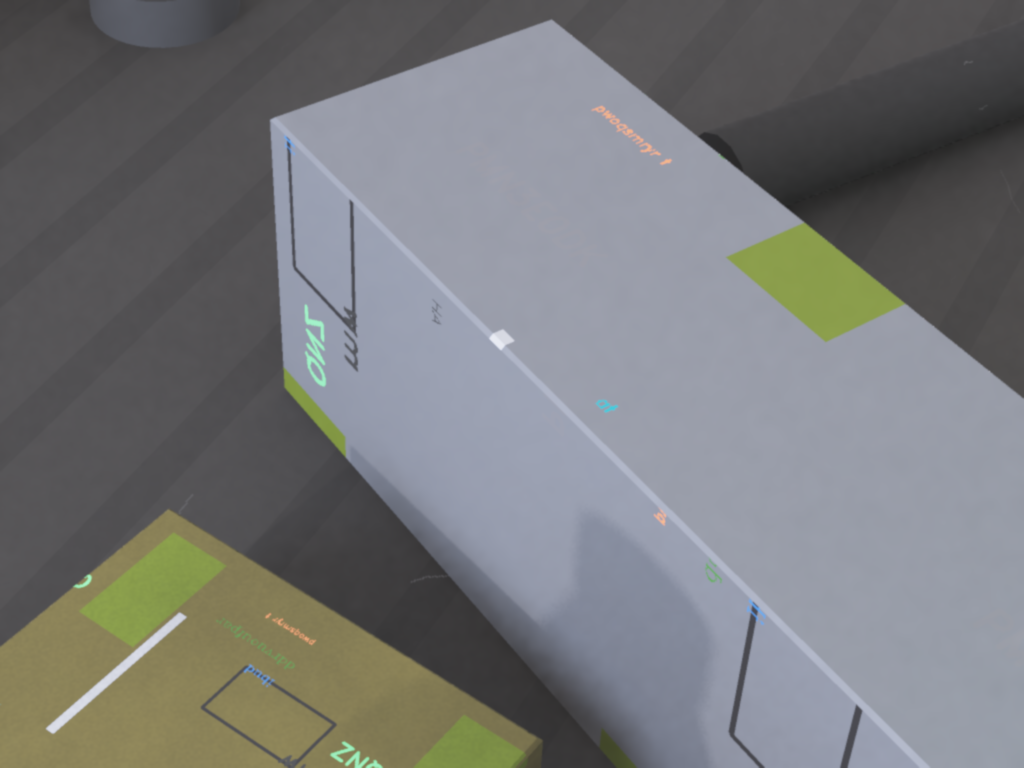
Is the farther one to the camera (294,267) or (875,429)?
(294,267)

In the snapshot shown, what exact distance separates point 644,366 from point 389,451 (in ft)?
0.271

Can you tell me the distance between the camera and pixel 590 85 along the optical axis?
41.2 centimetres

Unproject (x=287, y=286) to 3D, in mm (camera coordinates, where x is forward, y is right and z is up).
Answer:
(426, -49, 21)

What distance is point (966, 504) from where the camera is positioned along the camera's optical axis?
1.073 ft

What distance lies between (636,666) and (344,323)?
10.0cm

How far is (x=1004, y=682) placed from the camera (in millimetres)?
300

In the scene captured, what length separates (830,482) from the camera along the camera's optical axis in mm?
330

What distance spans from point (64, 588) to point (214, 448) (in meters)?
0.049

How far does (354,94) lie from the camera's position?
40.6cm

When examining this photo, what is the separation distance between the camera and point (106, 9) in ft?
1.796

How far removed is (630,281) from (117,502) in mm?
129

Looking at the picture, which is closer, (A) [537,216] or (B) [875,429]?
(B) [875,429]

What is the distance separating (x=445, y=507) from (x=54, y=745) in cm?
9.5

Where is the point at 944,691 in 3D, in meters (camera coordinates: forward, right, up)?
(0.298, 0.065, -0.047)

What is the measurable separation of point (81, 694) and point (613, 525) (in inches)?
3.92

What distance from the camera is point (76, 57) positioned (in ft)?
1.788

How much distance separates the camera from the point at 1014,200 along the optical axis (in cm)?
51.4

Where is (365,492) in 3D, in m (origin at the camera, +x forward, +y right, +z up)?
(0.429, -0.032, -0.024)

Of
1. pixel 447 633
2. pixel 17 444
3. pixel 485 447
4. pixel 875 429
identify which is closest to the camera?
pixel 875 429

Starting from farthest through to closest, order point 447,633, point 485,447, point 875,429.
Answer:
1. point 447,633
2. point 485,447
3. point 875,429

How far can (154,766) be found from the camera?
34.0cm
